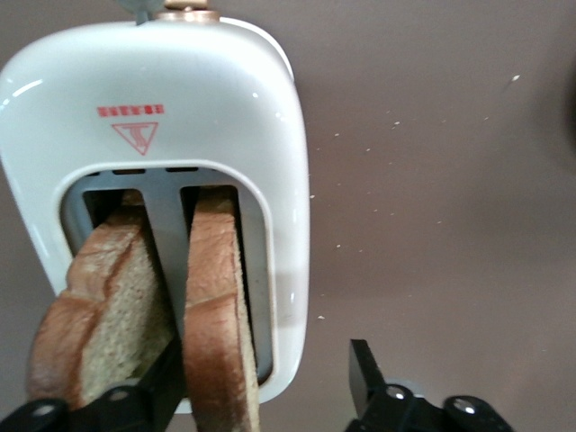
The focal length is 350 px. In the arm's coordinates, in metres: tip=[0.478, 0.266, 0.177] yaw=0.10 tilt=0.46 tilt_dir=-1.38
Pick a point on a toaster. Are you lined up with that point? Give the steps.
Toaster: pixel (225, 108)
Where the gripper would land: (269, 315)
Offset right in the picture ≈ -0.010 m
Offset up in the picture ≈ 0.107 m
Picture right, in the arm's axes = (cos(yaw), sin(yaw)) = (cos(0.10), sin(0.10)) = (0.995, 0.100)
Picture up, in the arm's axes = (-sin(yaw), cos(yaw)) = (-0.100, 0.995)
Move = offset right × picture right + offset up × picture up = -0.010 × (0.995, 0.100) + 0.107 × (-0.100, 0.995) = (-0.021, 0.105) m
New position = tip + move = (0.478, 0.266) + (-0.021, 0.105) = (0.457, 0.371) m
Length of the move = √((-0.021)² + 0.105²) = 0.107 m
Lined up (within 0.02 m)? 0.107 ≥ 0.02, so no
